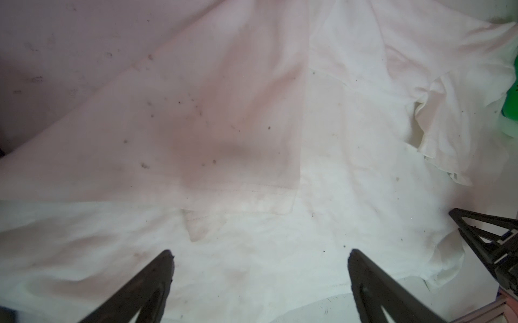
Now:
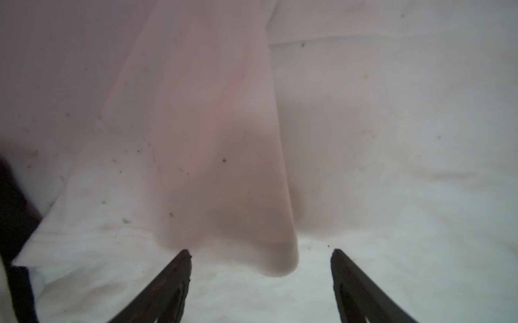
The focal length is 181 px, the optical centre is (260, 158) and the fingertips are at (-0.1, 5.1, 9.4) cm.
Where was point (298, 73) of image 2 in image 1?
[309, 88]
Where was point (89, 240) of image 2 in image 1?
[90, 180]
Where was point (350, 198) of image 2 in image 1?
[320, 173]
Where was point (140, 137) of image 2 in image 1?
[185, 91]
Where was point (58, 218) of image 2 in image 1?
[50, 148]
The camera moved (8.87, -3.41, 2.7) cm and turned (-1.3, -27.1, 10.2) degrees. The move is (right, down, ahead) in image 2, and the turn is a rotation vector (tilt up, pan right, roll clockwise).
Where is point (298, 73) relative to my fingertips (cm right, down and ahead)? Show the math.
Same point in image 1: (309, 88)
Lens distortion: small
With the camera's turn undone = (309, 88) rotated by (1.3, 27.1, -10.2) degrees = (405, 44)
Parallax in x = 405 - 298 = 107 px
Pixels from centre = 405 - 260 = 145 px
Depth = (focal length * move right - pixels from centre * move ahead) / parallax = (181 * 8.87 - 145 * 2.7) / 107 = (1605.47 - 391.5) / 107 = 1213.97 / 107 = 11.3 cm
Right of the camera: about 2.4 cm
Down from the camera: about -5.0 cm
Offset = (right, down, depth) - fingertips = (2.4, -5.0, 11.3) - (-0.1, 5.1, 9.4) = (2.5, -10.1, 1.9) cm
Between the fingers? no
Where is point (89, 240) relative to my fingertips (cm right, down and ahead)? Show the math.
Same point in image 1: (90, 180)
Lens distortion: small
With the camera's turn undone = (90, 180) rotated by (1.3, 27.1, -10.2) degrees = (212, 187)
Parallax in x = 212 - 89 = 123 px
Pixels from centre = 212 - 260 = -48 px
Depth = (focal length * move right - pixels from centre * move ahead) / parallax = (181 * 8.87 - (-48) * 2.7) / 123 = (1605.47 - (-129.6)) / 123 = 1735.07 / 123 = 14.1 cm
Right of the camera: about -13.4 cm
Down from the camera: about 6.0 cm
Offset = (right, down, depth) - fingertips = (-13.4, 6.0, 14.1) - (-0.1, 5.1, 9.4) = (-13.3, 0.9, 4.7) cm
Between the fingers? no
